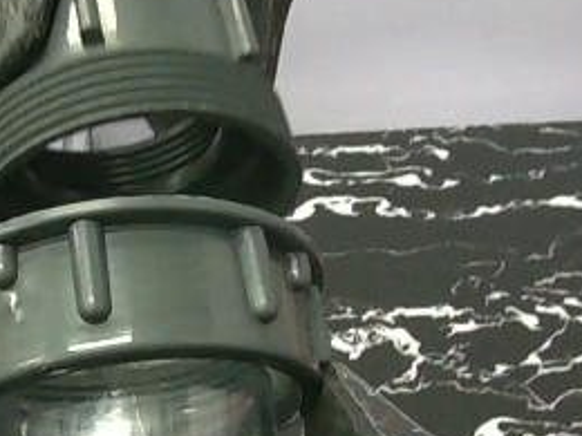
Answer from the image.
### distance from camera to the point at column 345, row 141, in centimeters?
70.9 cm from the camera.

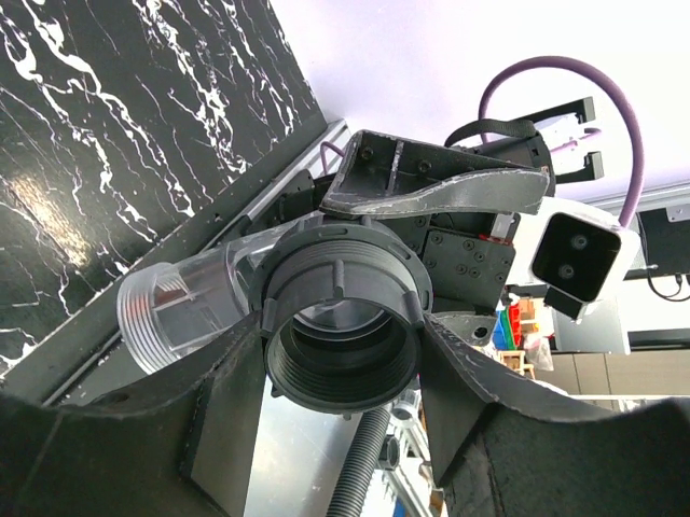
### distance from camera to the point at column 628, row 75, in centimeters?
63.4 cm from the camera.

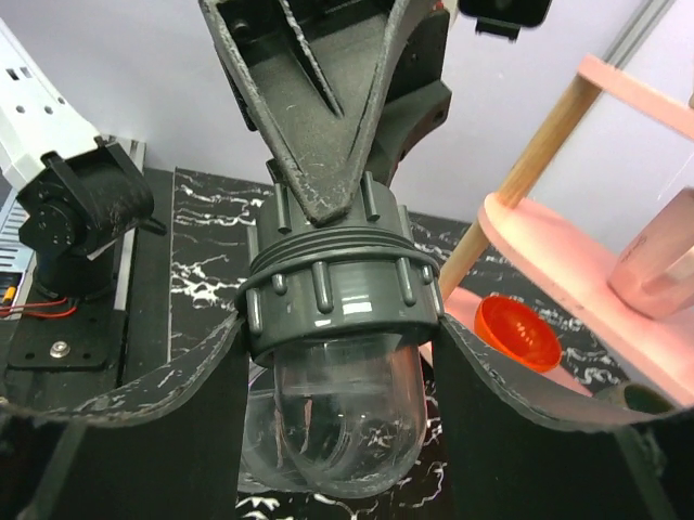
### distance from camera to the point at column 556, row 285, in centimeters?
39.4 cm from the camera.

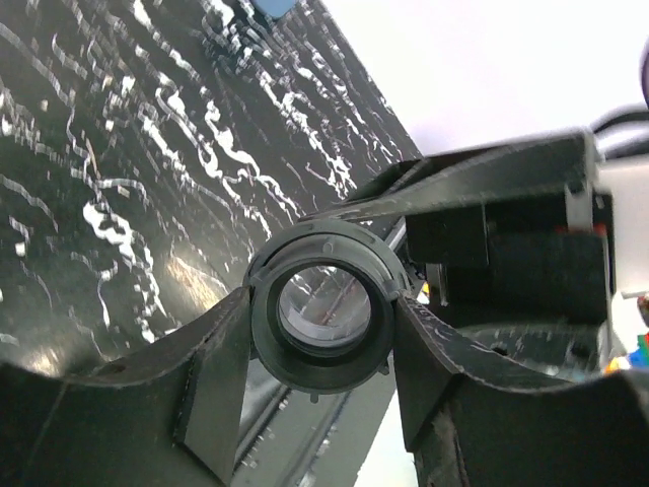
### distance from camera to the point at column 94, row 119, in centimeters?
34.5 cm from the camera.

